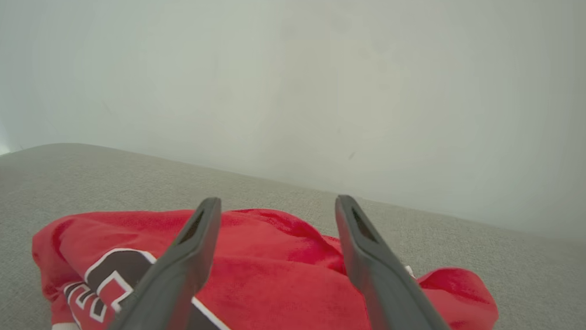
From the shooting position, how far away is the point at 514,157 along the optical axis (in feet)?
1.349

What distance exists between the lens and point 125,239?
170 mm

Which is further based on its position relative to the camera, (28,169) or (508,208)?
(508,208)

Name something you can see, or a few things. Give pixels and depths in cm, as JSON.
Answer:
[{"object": "white wall", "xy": [323, 82], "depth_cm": 46.5}]

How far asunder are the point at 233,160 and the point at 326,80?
246 millimetres

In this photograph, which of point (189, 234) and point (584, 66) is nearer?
point (189, 234)

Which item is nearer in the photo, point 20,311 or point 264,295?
point 264,295

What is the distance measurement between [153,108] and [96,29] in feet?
0.648

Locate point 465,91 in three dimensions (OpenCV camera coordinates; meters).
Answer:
(0.240, -0.102, 0.403)

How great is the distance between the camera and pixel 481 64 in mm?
386

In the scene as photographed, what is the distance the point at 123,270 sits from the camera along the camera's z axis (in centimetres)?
14.4

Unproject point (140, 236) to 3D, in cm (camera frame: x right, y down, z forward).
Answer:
(-9.7, 4.6, 17.9)

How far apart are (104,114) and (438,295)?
2.484 ft

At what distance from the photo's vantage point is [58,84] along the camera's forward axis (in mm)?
686

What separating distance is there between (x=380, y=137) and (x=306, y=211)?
218mm

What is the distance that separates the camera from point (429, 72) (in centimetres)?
41.0

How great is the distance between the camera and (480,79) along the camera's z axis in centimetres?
39.2

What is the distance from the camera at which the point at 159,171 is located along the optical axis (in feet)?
1.311
